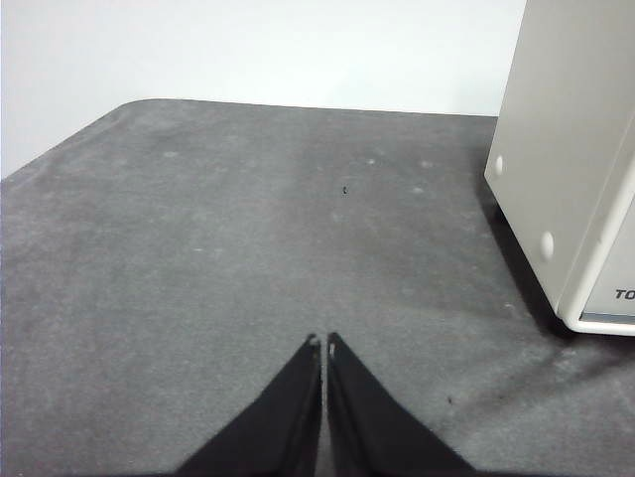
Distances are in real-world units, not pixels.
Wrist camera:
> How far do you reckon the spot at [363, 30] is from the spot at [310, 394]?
About 25.0 inches, straight-line.
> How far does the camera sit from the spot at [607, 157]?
Its depth is about 8.9 inches.
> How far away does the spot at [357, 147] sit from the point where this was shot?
The spot at [357, 147] sits about 22.4 inches away.
